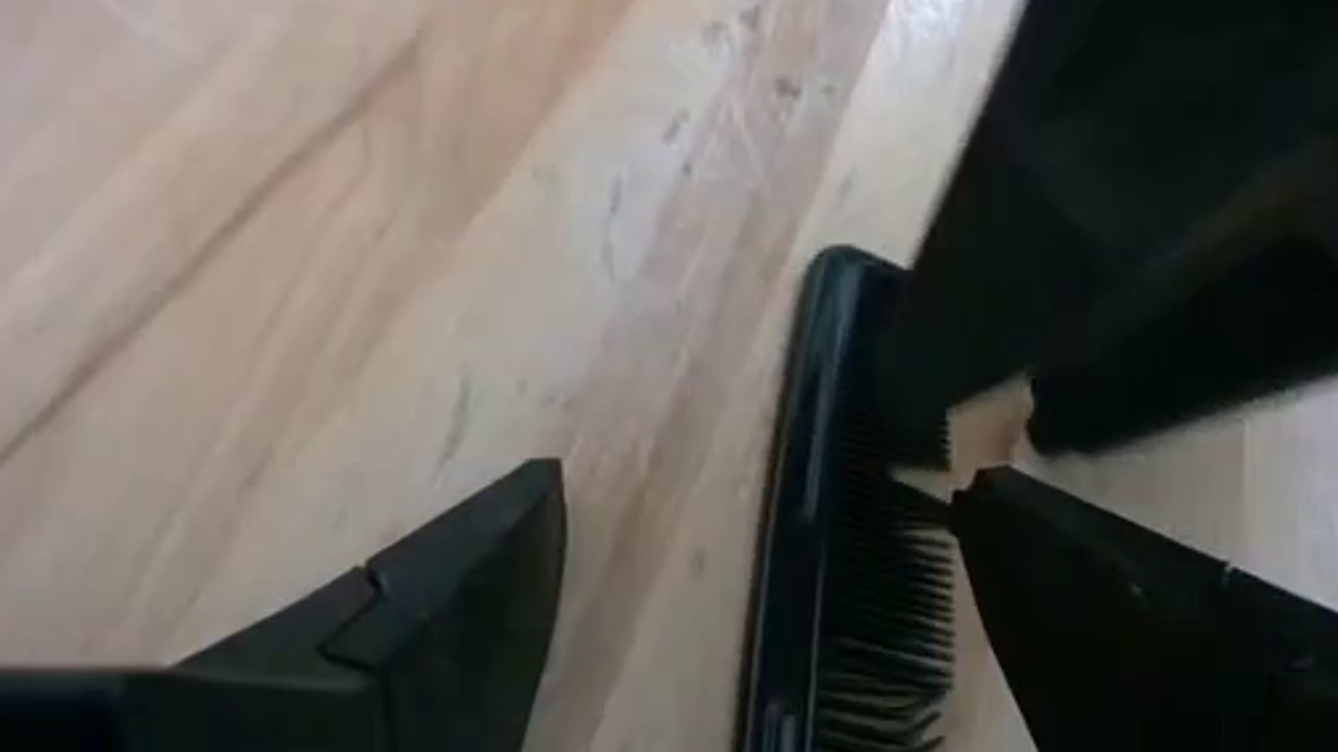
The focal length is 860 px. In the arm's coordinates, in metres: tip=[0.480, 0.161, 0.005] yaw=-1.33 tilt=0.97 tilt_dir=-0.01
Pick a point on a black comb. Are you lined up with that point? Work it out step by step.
Black comb: pixel (849, 626)
Spot straight below the gripper: (760, 493)
Error right in the image ≈ 0.011 m
Error up in the image ≈ -0.016 m
Image right, in the arm's axes = (cos(yaw), sin(yaw)) = (cos(-1.33), sin(-1.33)) = (0.238, -0.971)
Image up, in the arm's axes = (-sin(yaw), cos(yaw)) = (0.971, 0.238)
Move = error right * image right + error up * image up = 0.011 * (0.238, -0.971) + (-0.016) * (0.971, 0.238) = (-0.013, -0.014) m
New position = tip + move = (0.480, 0.161) + (-0.013, -0.014) = (0.467, 0.147) m
Length of the move = sqrt((-0.013)^2 + (-0.014)^2) = 0.019 m
Lined up (within 0.02 m)? 0.019 < 0.02, so yes
